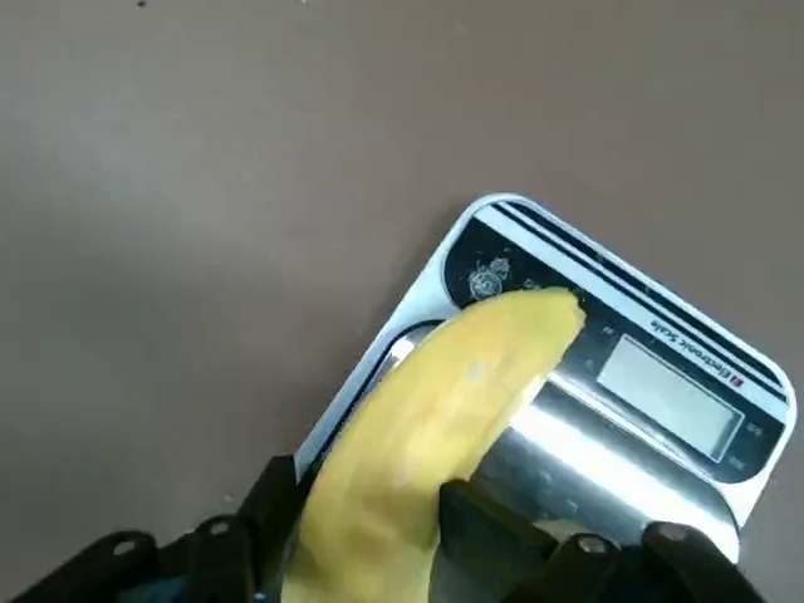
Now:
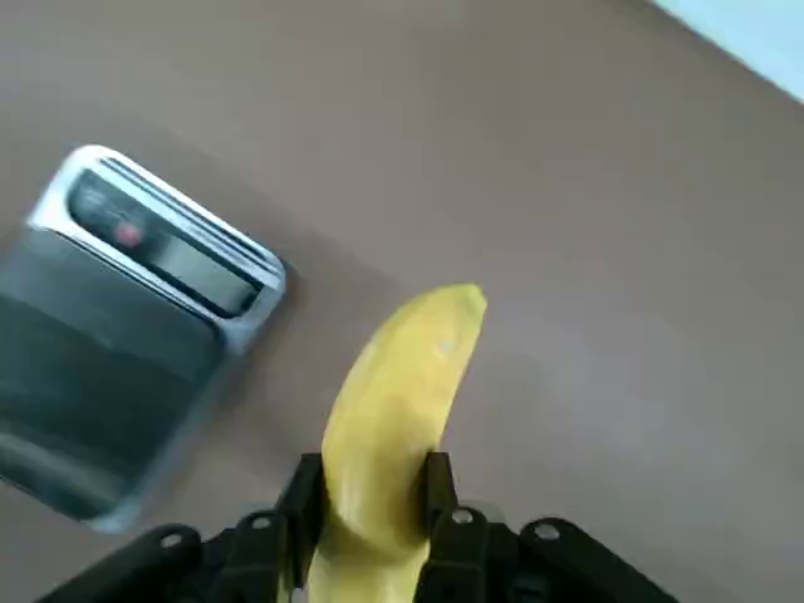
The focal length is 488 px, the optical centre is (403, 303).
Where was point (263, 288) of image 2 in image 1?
[783, 430]
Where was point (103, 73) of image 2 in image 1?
[487, 99]
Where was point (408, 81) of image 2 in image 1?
out of view
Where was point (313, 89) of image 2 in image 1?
[786, 126]
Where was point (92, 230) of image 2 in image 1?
hidden
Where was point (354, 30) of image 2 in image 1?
out of view
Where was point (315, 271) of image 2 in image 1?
out of view
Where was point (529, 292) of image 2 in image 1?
out of view
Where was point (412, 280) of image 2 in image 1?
out of view
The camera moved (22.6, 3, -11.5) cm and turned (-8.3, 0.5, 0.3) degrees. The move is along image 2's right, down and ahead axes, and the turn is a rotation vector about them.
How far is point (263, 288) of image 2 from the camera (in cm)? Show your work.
Same point in image 1: (783, 430)
Lens distortion: small
With the camera's turn undone = (783, 430) rotated by (8.3, -0.5, -0.3) degrees = (767, 354)
Disparity in x = 767 − 263 = 504 px
Pixels from centre = 767 − 403 = 364 px
Depth = (focal length × move right − pixels from centre × move ahead) / disparity = (488 × 22.6 − 364 × (-11.5)) / 504 = (11028.8 − (-4186)) / 504 = 15214.8 / 504 = 30.2 cm
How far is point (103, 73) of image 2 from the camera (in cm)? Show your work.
Same point in image 1: (487, 99)
Lens distortion: small
With the camera's turn undone = (487, 99) rotated by (8.3, -0.5, -0.3) degrees = (487, 10)
Disparity in x = 487 − 103 = 384 px
Pixels from centre = 487 − 403 = 84 px
Depth = (focal length × move right − pixels from centre × move ahead) / disparity = (488 × 22.6 − 84 × (-11.5)) / 384 = (11028.8 − (-966)) / 384 = 11994.8 / 384 = 31.2 cm
